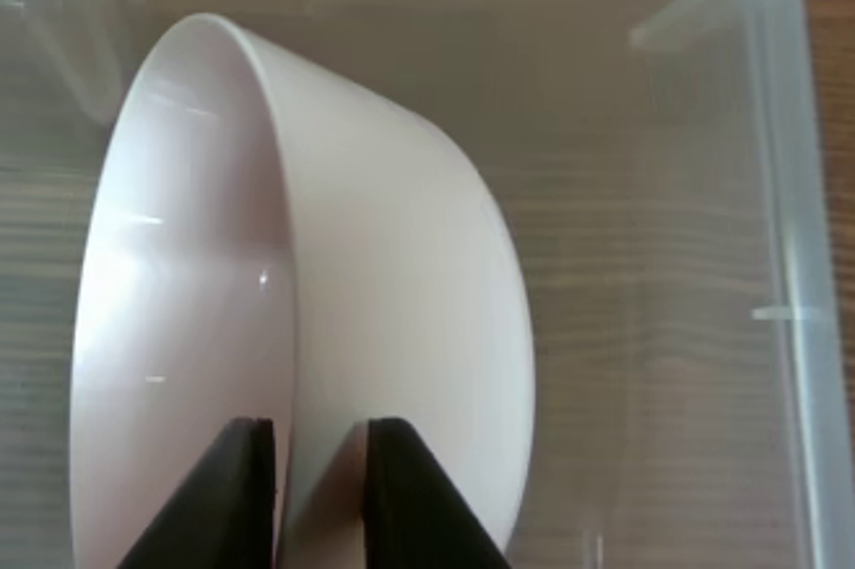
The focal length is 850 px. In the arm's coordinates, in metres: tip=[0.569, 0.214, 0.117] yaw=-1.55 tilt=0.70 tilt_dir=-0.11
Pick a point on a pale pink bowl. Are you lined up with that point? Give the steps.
Pale pink bowl: pixel (339, 320)
Where the gripper would land if lowered straight down: (302, 469)
Gap right in the picture ≈ 0.004 m
Gap up in the picture ≈ 0.016 m
Picture right, in the arm's axes = (cos(yaw), sin(yaw)) = (cos(-1.55), sin(-1.55)) = (0.021, -1.000)
Picture up, in the arm's axes = (-sin(yaw), cos(yaw)) = (1.000, 0.021)
Move = gap right · picture right + gap up · picture up = 0.004 · (0.021, -1.000) + 0.016 · (1.000, 0.021) = (0.016, -0.004) m
Target = tip + move = (0.569, 0.214) + (0.016, -0.004) = (0.585, 0.210) m
Distance to move = √(0.016² + (-0.004)²) = 0.016 m
Lined up (within 0.02 m)? 0.016 < 0.02, so yes
